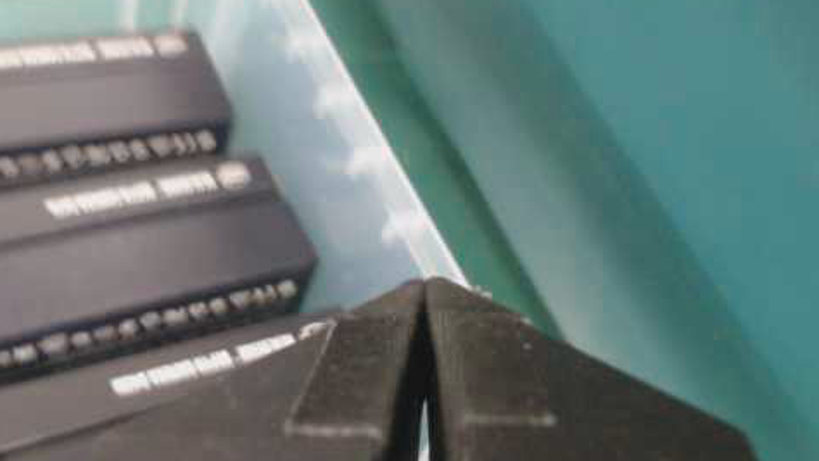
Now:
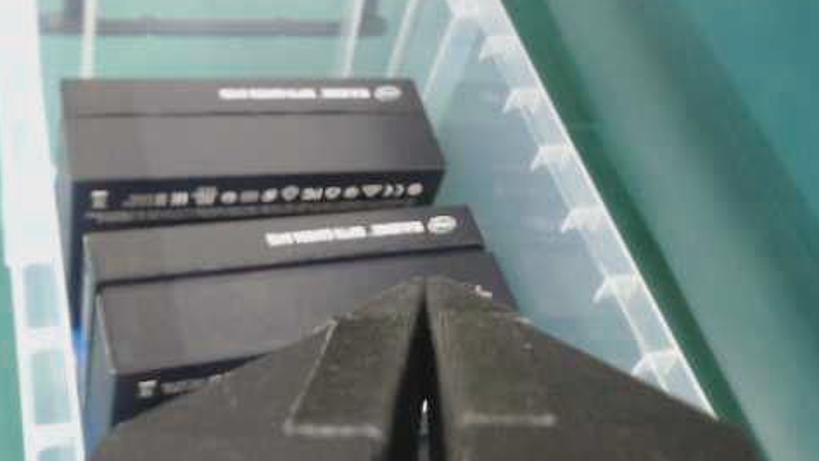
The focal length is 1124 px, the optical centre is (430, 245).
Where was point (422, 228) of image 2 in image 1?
[214, 184]
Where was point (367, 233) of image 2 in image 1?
[156, 193]
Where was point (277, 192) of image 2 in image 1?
[58, 157]
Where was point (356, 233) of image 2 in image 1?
[146, 194]
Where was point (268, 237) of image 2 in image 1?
[50, 205]
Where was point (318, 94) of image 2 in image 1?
[97, 54]
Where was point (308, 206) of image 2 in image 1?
[92, 169]
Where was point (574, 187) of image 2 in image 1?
[358, 131]
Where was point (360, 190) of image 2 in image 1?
[147, 147]
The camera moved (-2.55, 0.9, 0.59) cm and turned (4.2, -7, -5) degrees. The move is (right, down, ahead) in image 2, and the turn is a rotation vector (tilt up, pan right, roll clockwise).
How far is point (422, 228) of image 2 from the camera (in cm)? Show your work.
Match in image 1: (214, 184)
Lens distortion: small
Without the rotation = (214, 184) rotated by (-4.2, 7, 5) degrees = (356, 254)
Shift in x = 356 − 422 = -66 px
Pixels from centre = 356 − 430 = -74 px
Depth = (focal length × move right − pixels from centre × move ahead) / shift = (1124 × (-2.55) − (-74) × 0.59) / (-66) = (-2866.2 − (-43.66)) / (-66) = -2822.54 / (-66) = 42.8 cm
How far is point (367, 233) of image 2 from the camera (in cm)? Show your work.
Match in image 1: (156, 193)
Lens distortion: small
Without the rotation = (156, 193) rotated by (-4.2, 7, 5) degrees = (300, 258)
Shift in x = 300 − 367 = -67 px
Pixels from centre = 300 − 430 = -130 px
Depth = (focal length × move right − pixels from centre × move ahead) / shift = (1124 × (-2.55) − (-130) × 0.59) / (-67) = (-2866.2 − (-76.7)) / (-67) = -2789.5 / (-67) = 41.6 cm
